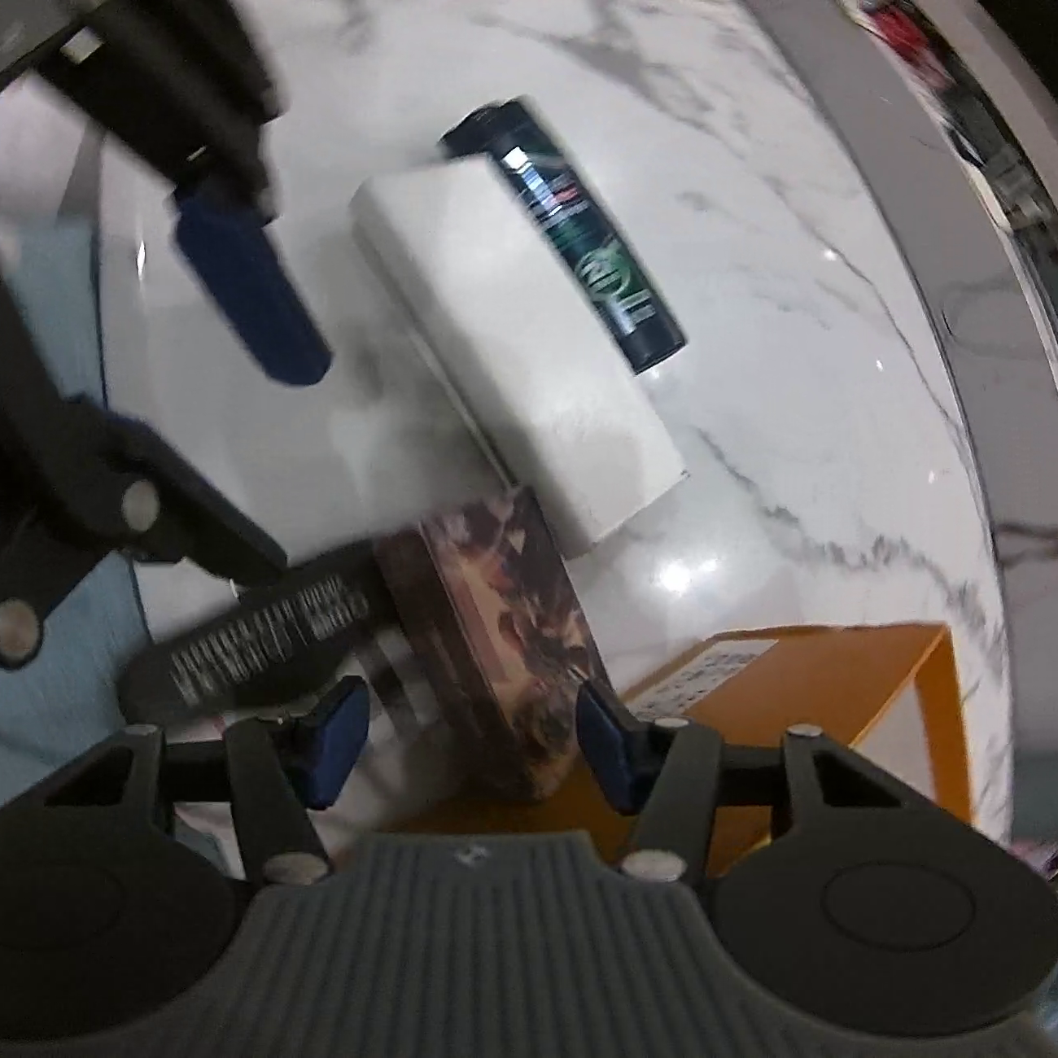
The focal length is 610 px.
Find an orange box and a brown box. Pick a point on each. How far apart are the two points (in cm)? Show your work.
Orange box: at (811, 683), depth: about 14.9 cm
Brown box: at (501, 635), depth: about 16.4 cm
Offset across the image: about 8.8 cm
Depth offset = 16.4 - 14.9 = 1.5 cm
Distance = sqrt(offset across the image^2 + depth offset^2) = sqrt(8.8^2 + 1.5^2) = 8.9 cm
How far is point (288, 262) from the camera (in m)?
0.196
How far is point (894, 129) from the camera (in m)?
1.021
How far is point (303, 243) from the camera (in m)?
0.200
